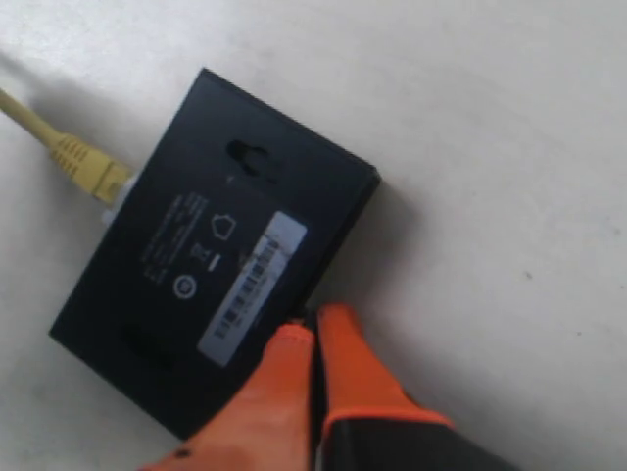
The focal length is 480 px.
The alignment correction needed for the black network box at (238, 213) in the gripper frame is 0.7 inches left and 1.4 inches up.
